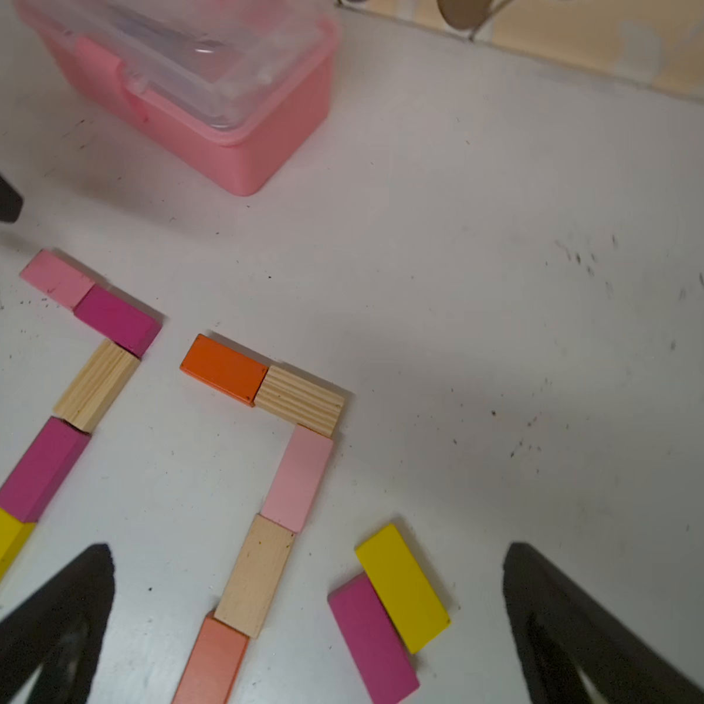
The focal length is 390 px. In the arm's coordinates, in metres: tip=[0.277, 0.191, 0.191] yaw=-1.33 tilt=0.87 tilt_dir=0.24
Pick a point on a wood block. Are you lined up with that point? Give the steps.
Wood block: at (254, 580)
Spot straight below the gripper: (303, 545)
Offset right in the image ≈ -0.030 m
Offset up in the image ≈ -0.018 m
Image right, in the arm's axes = (cos(yaw), sin(yaw)) = (cos(-1.33), sin(-1.33)) = (0.238, -0.971)
Image up, in the arm's axes = (-sin(yaw), cos(yaw)) = (0.971, 0.238)
Move = offset right · image right + offset up · image up = -0.030 · (0.238, -0.971) + (-0.018) · (0.971, 0.238) = (-0.025, 0.025) m
Target = tip + move = (0.277, 0.191) + (-0.025, 0.025) = (0.252, 0.216) m
Length of the move = √((-0.025)² + 0.025²) = 0.035 m
Lined up (within 0.02 m)? 0.035 ≥ 0.02, so no
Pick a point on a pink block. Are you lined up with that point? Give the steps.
Pink block: at (375, 646)
Spot straight below the gripper: (303, 545)
Offset right in the image ≈ 0.043 m
Offset up in the image ≈ -0.050 m
Image right, in the arm's axes = (cos(yaw), sin(yaw)) = (cos(-1.33), sin(-1.33)) = (0.238, -0.971)
Image up, in the arm's axes = (-sin(yaw), cos(yaw)) = (0.971, 0.238)
Move = offset right · image right + offset up · image up = 0.043 · (0.238, -0.971) + (-0.050) · (0.971, 0.238) = (-0.038, -0.054) m
Target = tip + move = (0.277, 0.191) + (-0.038, -0.054) = (0.239, 0.137) m
Length of the move = √((-0.038)² + (-0.054)²) = 0.066 m
Lined up (within 0.02 m)? 0.066 ≥ 0.02, so no
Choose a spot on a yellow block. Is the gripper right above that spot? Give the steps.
Yellow block: at (402, 588)
Spot straight below the gripper: (303, 545)
Offset right in the image ≈ 0.062 m
Offset up in the image ≈ -0.021 m
Image right, in the arm's axes = (cos(yaw), sin(yaw)) = (cos(-1.33), sin(-1.33)) = (0.238, -0.971)
Image up, in the arm's axes = (-sin(yaw), cos(yaw)) = (0.971, 0.238)
Move = offset right · image right + offset up · image up = 0.062 · (0.238, -0.971) + (-0.021) · (0.971, 0.238) = (-0.006, -0.065) m
Target = tip + move = (0.277, 0.191) + (-0.006, -0.065) = (0.271, 0.126) m
Length of the move = √((-0.006)² + (-0.065)²) = 0.065 m
Lined up (within 0.02 m)? 0.065 ≥ 0.02, so no
